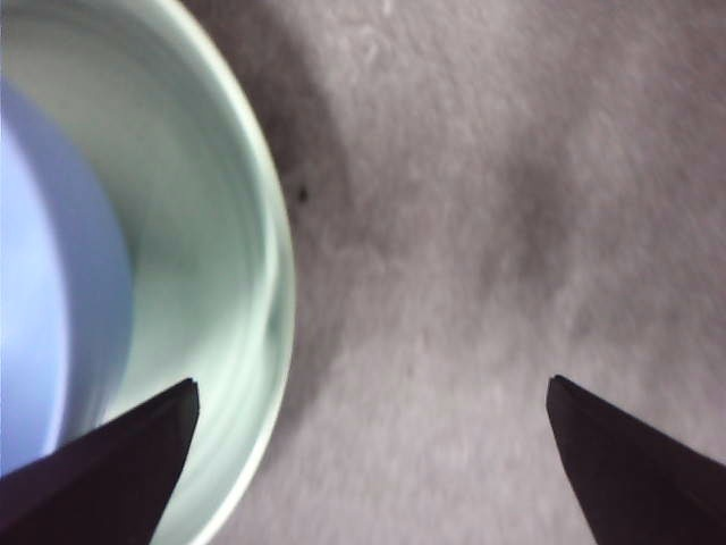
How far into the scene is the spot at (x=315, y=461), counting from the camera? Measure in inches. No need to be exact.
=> approx. 6 inches
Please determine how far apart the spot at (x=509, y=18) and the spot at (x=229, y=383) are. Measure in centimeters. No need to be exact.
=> approx. 13 centimeters
